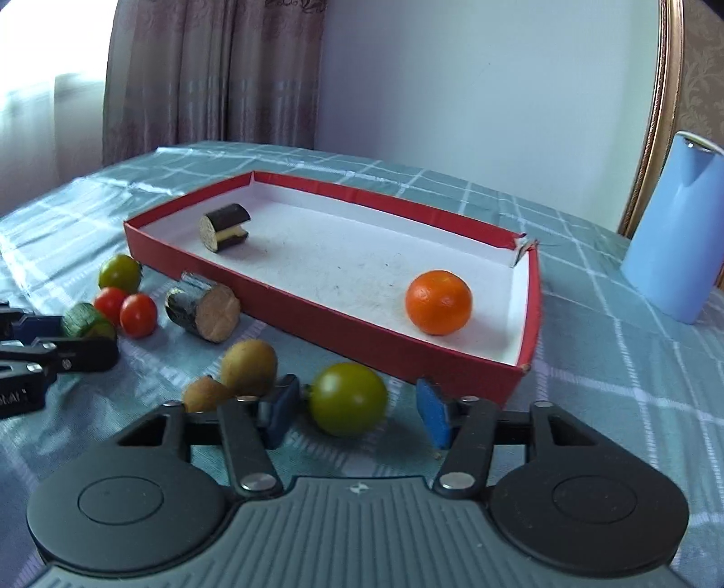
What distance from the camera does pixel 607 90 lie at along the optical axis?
635mm

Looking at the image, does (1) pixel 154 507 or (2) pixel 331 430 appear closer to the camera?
(1) pixel 154 507

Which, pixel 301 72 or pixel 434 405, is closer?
pixel 434 405

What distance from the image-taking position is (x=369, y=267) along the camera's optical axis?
0.275 m

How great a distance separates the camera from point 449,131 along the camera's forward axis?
1.015 m

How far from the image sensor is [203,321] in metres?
0.175

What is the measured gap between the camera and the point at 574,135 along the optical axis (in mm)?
773

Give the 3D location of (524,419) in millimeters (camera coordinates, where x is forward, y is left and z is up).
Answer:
(84, -47, -33)

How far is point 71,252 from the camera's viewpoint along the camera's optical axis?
0.249 m

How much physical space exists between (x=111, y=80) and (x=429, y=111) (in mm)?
1013

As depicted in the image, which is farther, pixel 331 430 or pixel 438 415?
pixel 331 430

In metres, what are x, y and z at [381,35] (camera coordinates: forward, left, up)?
(0.959, -0.085, 0.974)

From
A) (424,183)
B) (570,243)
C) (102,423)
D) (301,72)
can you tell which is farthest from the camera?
(301,72)

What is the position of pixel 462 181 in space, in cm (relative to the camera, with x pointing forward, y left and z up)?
(59.6, -19.8, 22.9)

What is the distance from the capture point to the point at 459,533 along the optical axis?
0.141 feet

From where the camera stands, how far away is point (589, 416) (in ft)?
0.535

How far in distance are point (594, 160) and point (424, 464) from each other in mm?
1044

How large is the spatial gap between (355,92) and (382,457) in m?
1.327

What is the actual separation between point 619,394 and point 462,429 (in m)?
0.189

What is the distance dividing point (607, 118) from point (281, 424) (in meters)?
1.110

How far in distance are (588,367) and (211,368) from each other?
24.7 centimetres

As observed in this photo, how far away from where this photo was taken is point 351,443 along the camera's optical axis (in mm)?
144

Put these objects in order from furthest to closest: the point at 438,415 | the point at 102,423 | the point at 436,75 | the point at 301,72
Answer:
1. the point at 301,72
2. the point at 436,75
3. the point at 102,423
4. the point at 438,415
